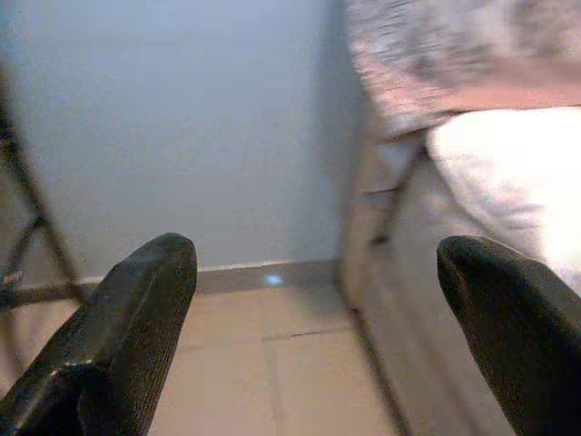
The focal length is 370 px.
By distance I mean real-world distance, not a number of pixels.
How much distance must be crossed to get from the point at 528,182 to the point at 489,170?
0.053m

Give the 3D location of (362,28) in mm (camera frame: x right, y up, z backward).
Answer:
(111, 286, -565)

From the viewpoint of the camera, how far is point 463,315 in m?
0.091

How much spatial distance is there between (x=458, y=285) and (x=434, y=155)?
518 mm

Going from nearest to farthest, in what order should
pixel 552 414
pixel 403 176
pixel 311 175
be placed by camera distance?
pixel 552 414 < pixel 403 176 < pixel 311 175

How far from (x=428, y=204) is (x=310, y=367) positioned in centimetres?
51.2

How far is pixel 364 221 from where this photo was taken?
79.0 centimetres

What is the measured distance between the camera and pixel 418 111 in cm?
55.3

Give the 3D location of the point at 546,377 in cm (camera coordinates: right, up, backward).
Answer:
(4.6, -2.9, -6.5)

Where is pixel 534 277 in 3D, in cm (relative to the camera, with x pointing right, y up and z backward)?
(4.8, -1.2, -7.1)

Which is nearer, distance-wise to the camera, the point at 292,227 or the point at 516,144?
the point at 516,144

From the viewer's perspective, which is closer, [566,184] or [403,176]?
[566,184]

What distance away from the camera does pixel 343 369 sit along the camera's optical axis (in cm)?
87.9

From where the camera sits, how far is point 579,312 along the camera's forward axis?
2.48 inches

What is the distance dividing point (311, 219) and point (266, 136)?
25.2cm

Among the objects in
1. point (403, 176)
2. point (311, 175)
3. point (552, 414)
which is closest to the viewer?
point (552, 414)

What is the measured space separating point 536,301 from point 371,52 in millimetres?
577

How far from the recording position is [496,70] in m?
0.598

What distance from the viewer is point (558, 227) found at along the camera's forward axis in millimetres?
395

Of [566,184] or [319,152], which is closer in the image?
[566,184]

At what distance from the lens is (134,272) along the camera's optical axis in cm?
7.4

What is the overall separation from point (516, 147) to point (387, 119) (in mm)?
177

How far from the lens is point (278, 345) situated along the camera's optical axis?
92.5 cm
